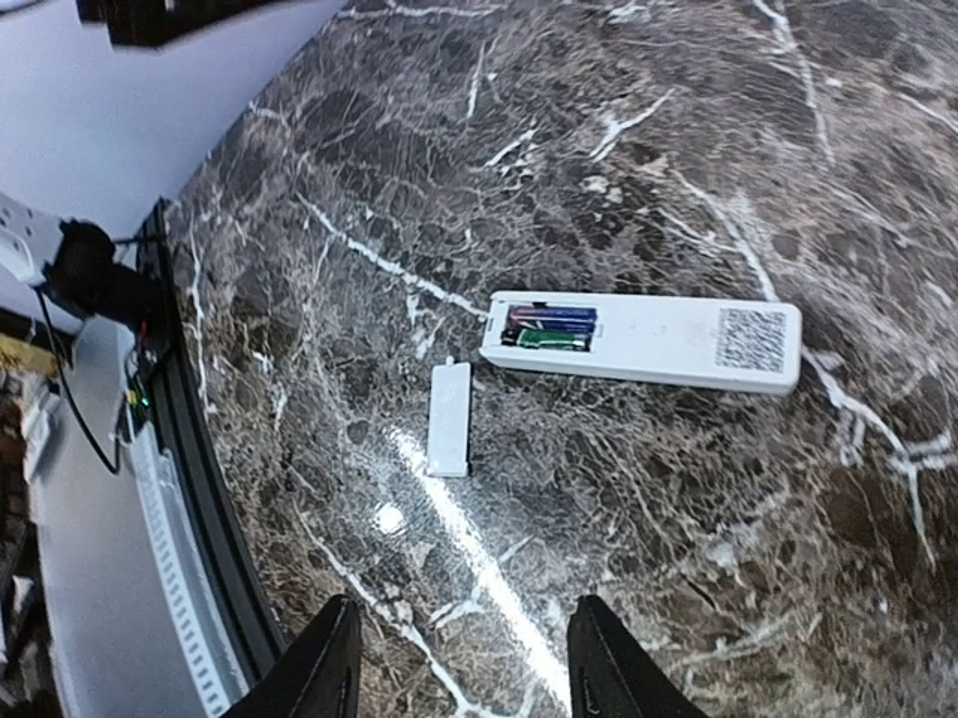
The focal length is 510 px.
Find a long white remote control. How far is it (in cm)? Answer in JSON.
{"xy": [729, 344], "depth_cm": 19.2}
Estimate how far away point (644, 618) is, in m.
0.19
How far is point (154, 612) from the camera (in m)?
0.36
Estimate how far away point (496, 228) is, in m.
0.30
